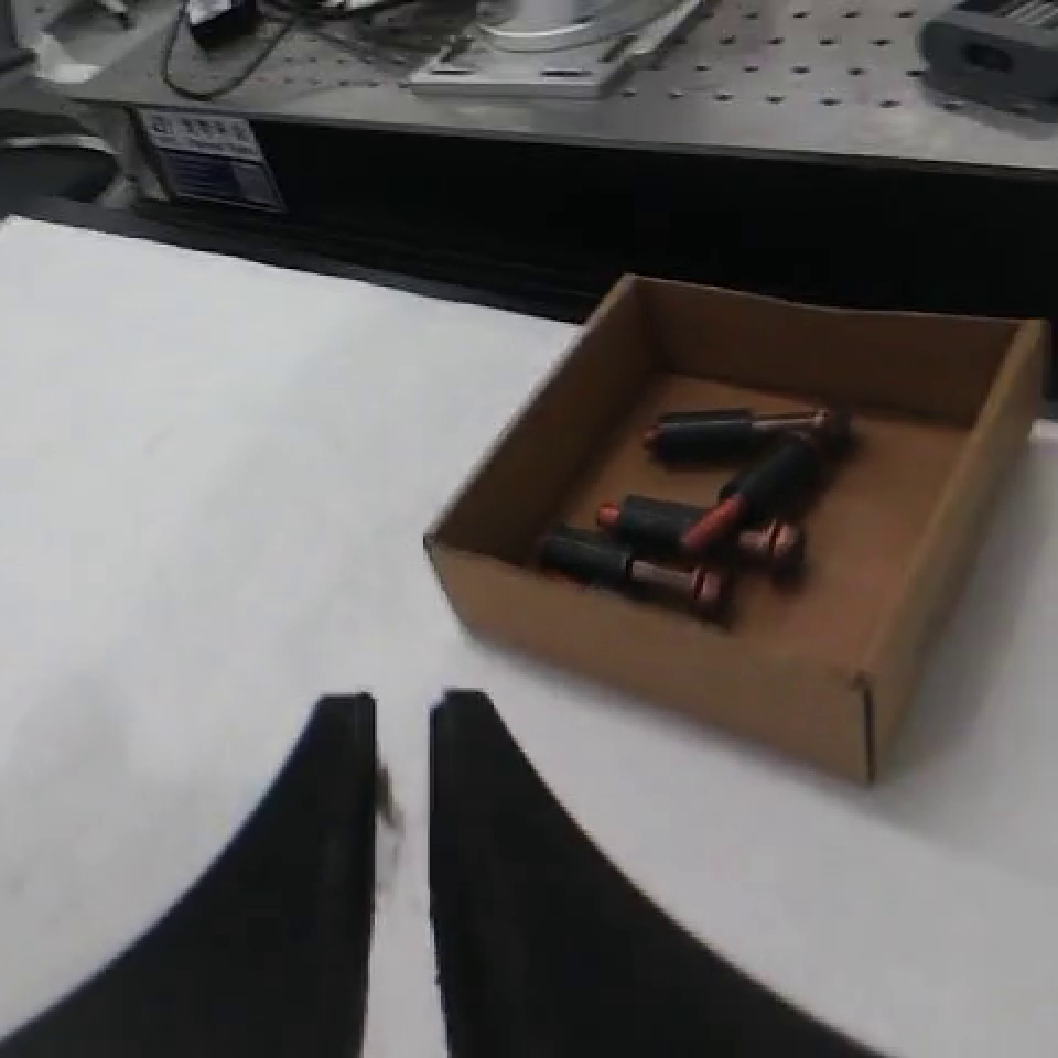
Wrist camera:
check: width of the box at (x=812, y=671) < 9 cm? No.
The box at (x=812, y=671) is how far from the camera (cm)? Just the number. 31.6
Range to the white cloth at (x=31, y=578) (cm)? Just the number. 53.5
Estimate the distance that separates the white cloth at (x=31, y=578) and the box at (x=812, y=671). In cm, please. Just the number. 37.5
